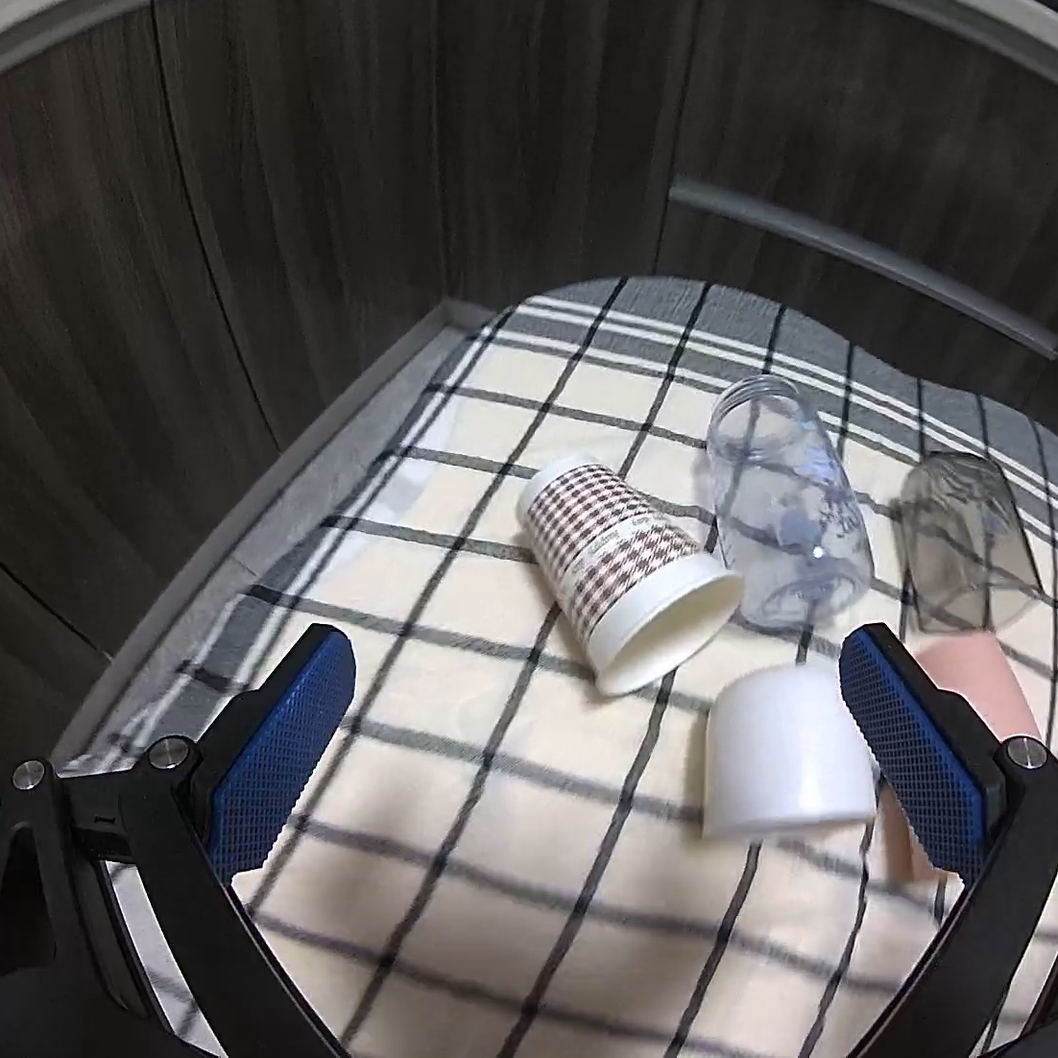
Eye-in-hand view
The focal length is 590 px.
the plain white cup near (787, 757) ↔ the paper cup near (638, 591) distance (centimeters) ... 8.2
the paper cup near (638, 591)_width (centimeters) ... 5.8
longest extent of the paper cup near (638, 591) (centimeters) ... 10.7
more distant: the plain white cup near (787, 757) or the paper cup near (638, 591) ... paper cup
